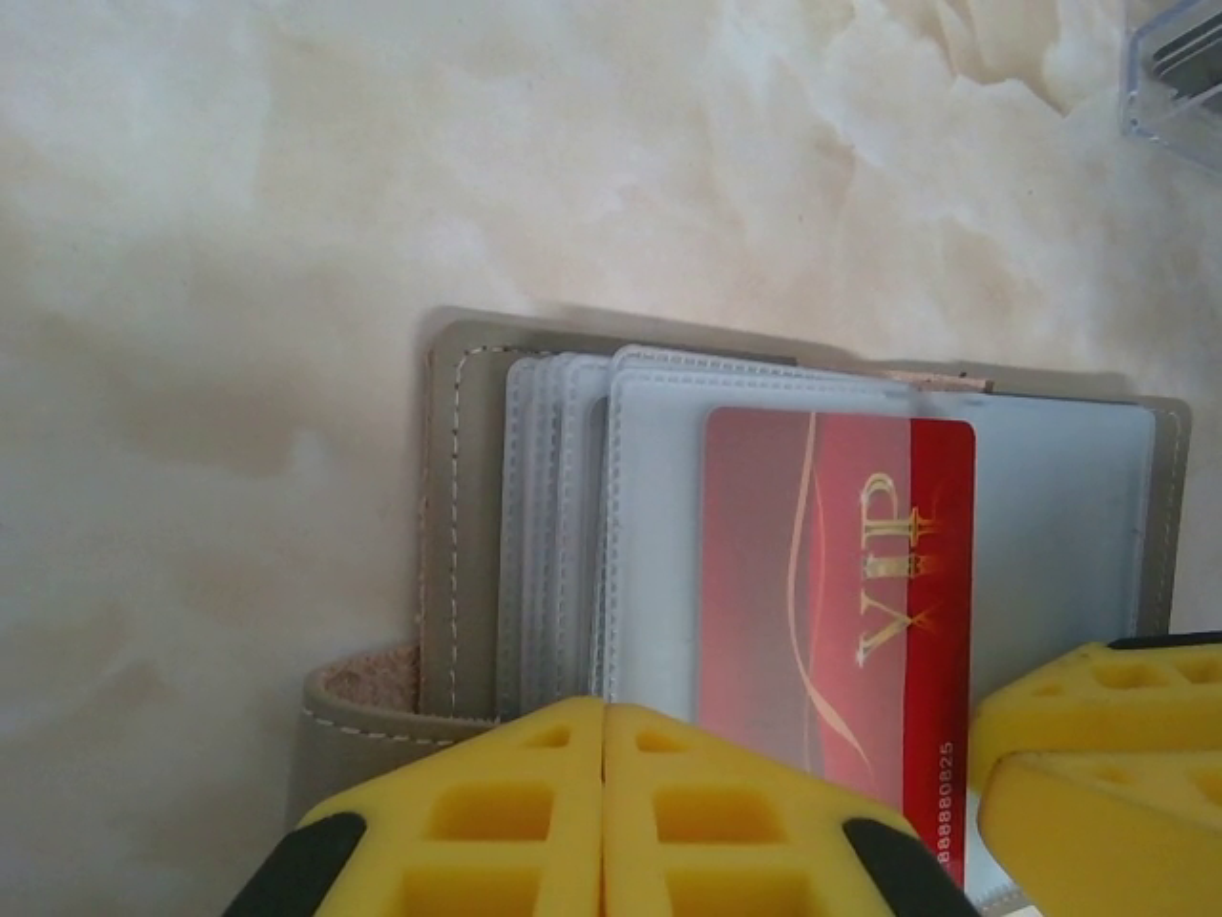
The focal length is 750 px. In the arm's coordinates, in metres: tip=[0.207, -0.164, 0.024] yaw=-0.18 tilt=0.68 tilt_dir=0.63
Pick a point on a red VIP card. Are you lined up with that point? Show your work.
Red VIP card: at (837, 514)
Spot straight below the gripper: (557, 709)
Error right in the picture ≈ 0.037 m
Error up in the picture ≈ 0.028 m
Picture right, in the arm's axes = (cos(yaw), sin(yaw)) = (cos(-0.18), sin(-0.18)) = (0.984, -0.179)
Picture up, in the arm's axes = (-sin(yaw), cos(yaw)) = (0.179, 0.984)
Move = error right · picture right + error up · picture up = 0.037 · (0.984, -0.179) + 0.028 · (0.179, 0.984) = (0.041, 0.021) m
Goal = tip + move = (0.207, -0.164) + (0.041, 0.021) = (0.248, -0.143) m
Distance to move = √(0.041² + 0.021²) = 0.046 m
Lined up (within 0.02 m)? 0.046 ≥ 0.02, so no
